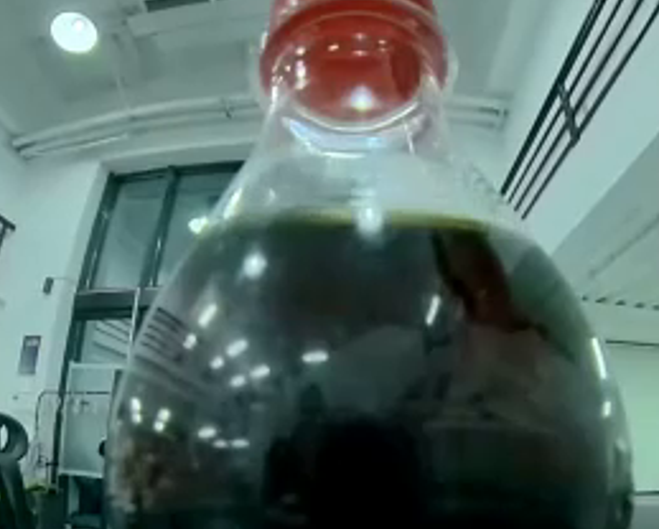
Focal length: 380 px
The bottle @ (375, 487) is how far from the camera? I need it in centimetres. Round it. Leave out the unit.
4
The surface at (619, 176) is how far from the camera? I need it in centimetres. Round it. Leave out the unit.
183
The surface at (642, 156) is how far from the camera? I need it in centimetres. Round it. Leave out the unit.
165
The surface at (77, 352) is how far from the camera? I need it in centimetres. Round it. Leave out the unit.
415
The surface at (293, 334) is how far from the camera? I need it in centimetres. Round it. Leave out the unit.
5
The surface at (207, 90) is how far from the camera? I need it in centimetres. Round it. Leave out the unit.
426
